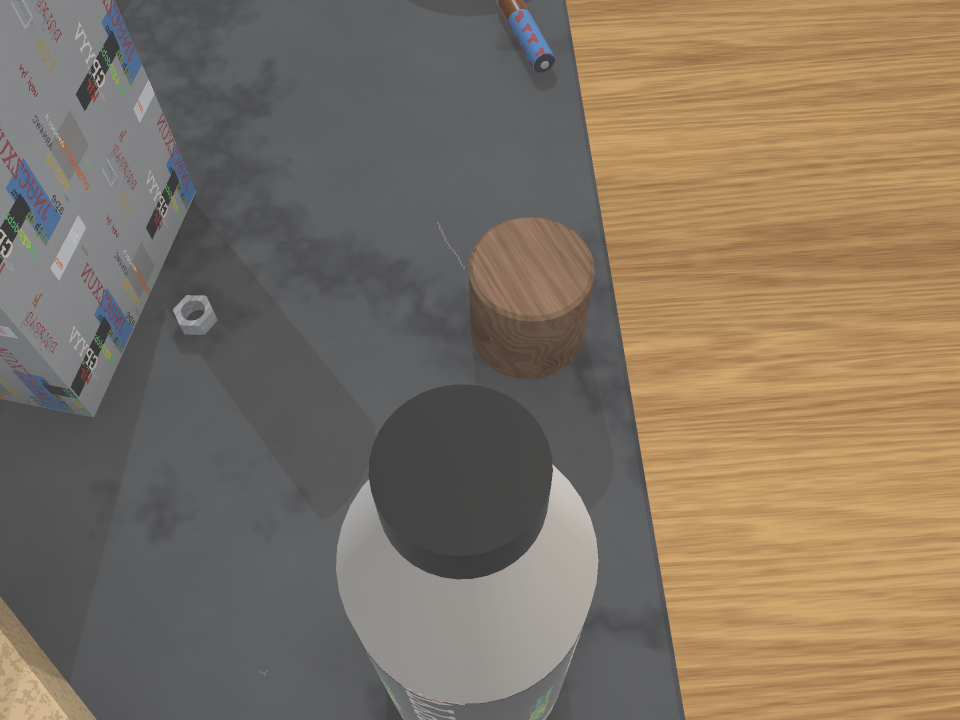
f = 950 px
Operator: What's the depth of the battery located at <527, 34> in this frame? Give it in m.
Robot: Roughly 0.406 m from the viewpoint.
Operator: In three-dimensional space, how far apart are the battery located at <527, 34> and the cylinder located at <529, 296>? Give it in m.
Robot: I get 0.157 m.
Operator: In this picture, how far from the camera is the point at <612, 263>? Give it in m.
Robot: Estimated at 1.333 m.
Operator: Is the bottle located at <467, 560> further back in the scene than the cylinder located at <529, 296>?
Robot: No
Operator: depth of the nut located at <190, 307> relative to the point at <66, 184>, how much more
Give it in m.
Robot: Something like 0.061 m.
Operator: Which would the camera see as farther away: the point at <567, 143> or the point at <31, 386>?
Robot: The point at <567, 143> is further.
Operator: What's the spatial distance between the bottle located at <467, 560> and the nut located at <190, 307>? Give it in m.
Robot: Around 0.231 m.
Operator: Give an estimate of the distance between the point at <66, 184> and the point at <567, 143>. Give it in m.
Robot: About 0.194 m, straight-line.
